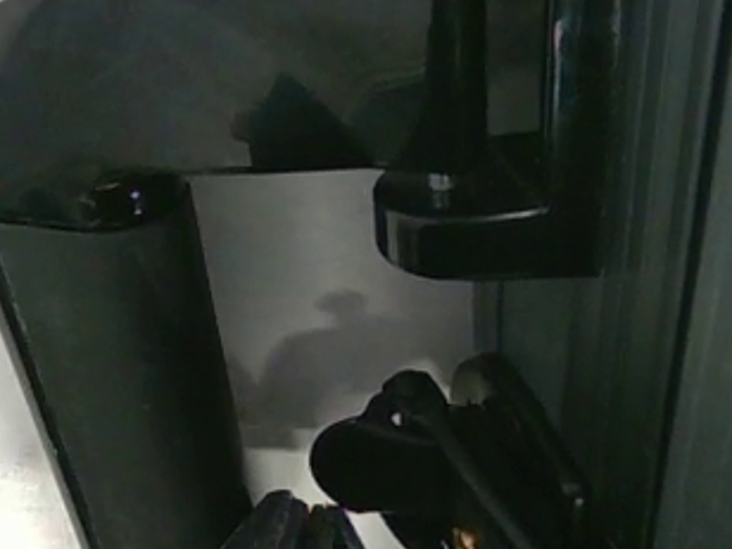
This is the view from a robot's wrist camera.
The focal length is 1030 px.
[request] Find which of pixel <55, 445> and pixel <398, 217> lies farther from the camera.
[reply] pixel <55, 445>
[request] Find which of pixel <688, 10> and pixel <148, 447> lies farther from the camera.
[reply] pixel <148, 447>
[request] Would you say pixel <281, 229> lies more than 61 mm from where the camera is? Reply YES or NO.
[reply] YES
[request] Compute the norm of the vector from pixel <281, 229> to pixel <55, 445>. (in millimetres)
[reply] around 40 mm
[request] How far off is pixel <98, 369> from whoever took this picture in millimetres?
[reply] around 118 mm
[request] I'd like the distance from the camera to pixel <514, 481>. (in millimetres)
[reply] around 118 mm
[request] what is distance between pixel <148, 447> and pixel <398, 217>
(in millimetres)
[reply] around 49 mm
